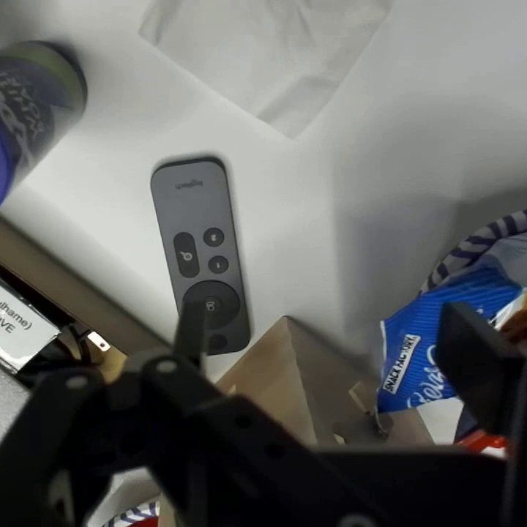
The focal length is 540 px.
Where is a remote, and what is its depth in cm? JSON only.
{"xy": [199, 213], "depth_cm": 32.8}
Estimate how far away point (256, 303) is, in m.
0.366
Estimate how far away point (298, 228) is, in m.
0.340
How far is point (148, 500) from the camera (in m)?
0.409
